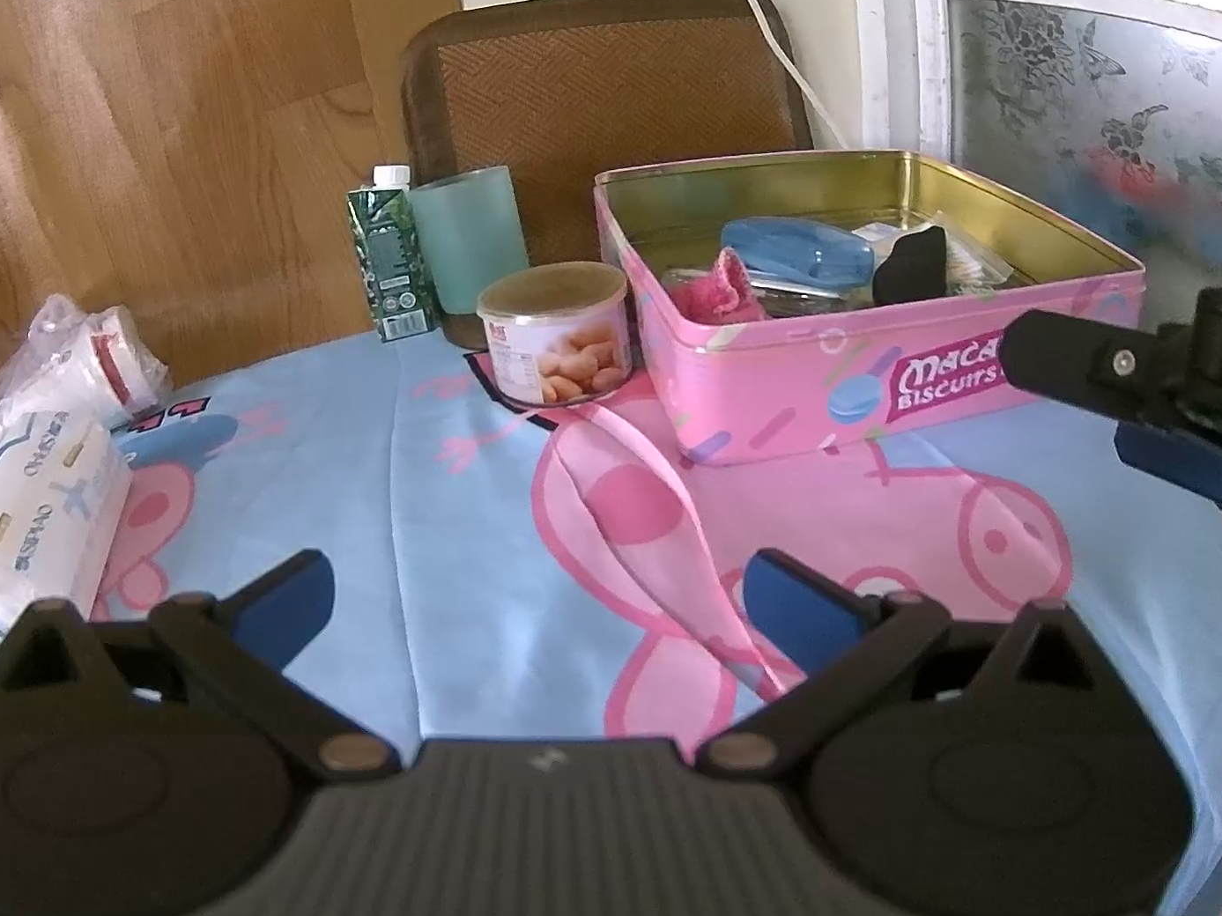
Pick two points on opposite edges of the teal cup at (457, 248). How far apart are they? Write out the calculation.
True size ≈ 8.1 cm
Edge pixels: (421, 257), (522, 233)
Size in the image = sqrt((522 - 421)^2 + (257 - 233)^2) = 104 px
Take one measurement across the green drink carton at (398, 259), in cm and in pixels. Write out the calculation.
True size ≈ 4.9 cm
Edge pixels: (361, 270), (421, 253)
Size in the image = sqrt((421 - 361)^2 + (270 - 253)^2) = 62 px
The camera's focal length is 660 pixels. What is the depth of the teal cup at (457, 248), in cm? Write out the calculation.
Distance = focal length * true size / size in the image = 660 * 8.1 / 104 = 51.4 cm
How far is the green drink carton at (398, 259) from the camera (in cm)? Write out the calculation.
Distance = focal length * true size / size in the image = 660 * 4.9 / 62 = 52.2 cm
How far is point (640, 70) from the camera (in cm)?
51.1
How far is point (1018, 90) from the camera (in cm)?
44.5
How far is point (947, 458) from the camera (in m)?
0.272
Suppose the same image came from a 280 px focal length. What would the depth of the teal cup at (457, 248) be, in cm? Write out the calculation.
Distance = focal length * true size / size in the image = 280 * 8.1 / 104 = 21.8 cm
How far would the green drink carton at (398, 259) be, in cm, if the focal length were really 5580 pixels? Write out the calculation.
Distance = focal length * true size / size in the image = 5580 * 4.9 / 62 = 441.0 cm
